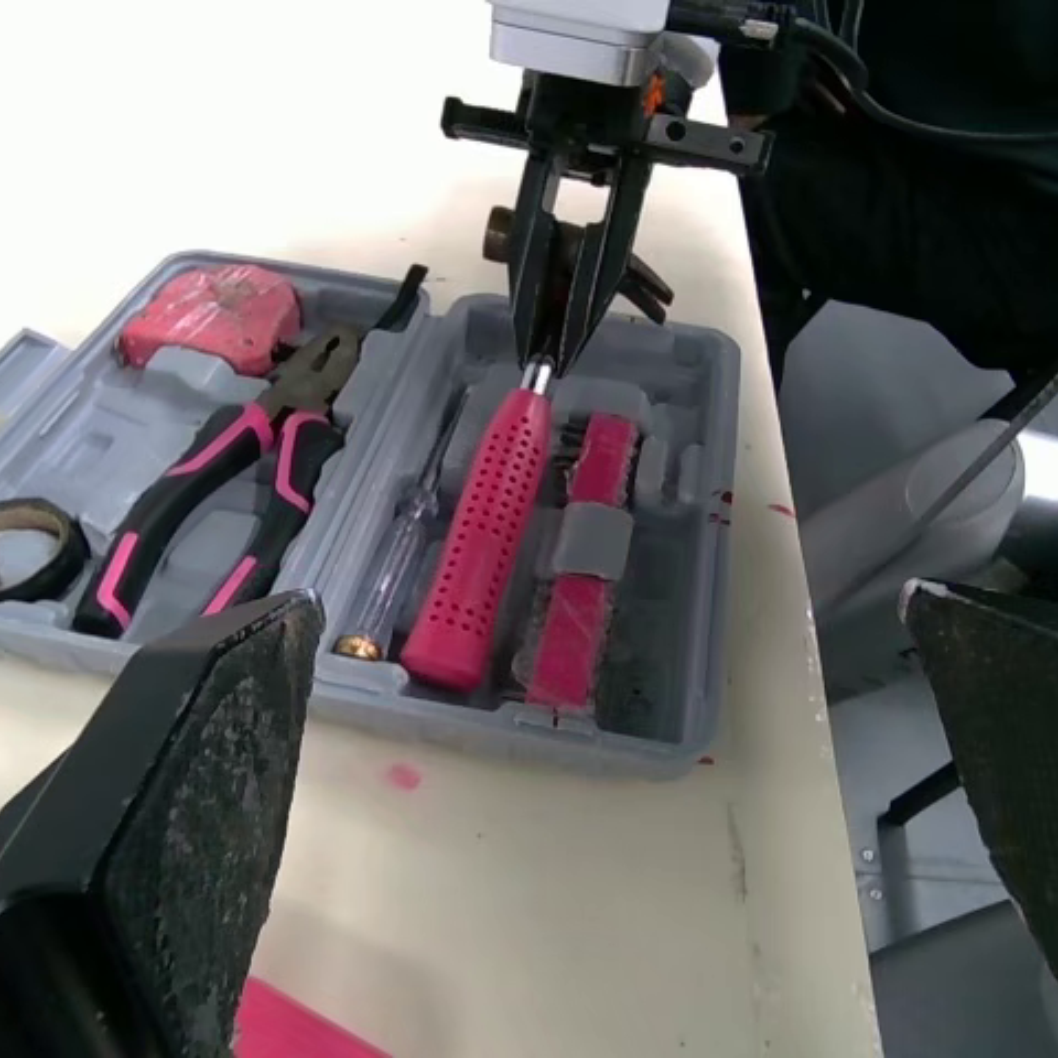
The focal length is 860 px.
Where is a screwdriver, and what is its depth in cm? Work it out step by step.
Position in the image: (452, 638)
Edges: (456, 510), (523, 532)
Span in the image = √((523 - 456)² + (532 - 510)²) = 71 px
Real span ≈ 2.1 cm
Depth = focal length × real span / span in the image = 860 × 2.1 / 71 = 25.4 cm
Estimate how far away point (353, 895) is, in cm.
20.4
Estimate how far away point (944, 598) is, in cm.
9.5
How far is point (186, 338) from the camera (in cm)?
31.9
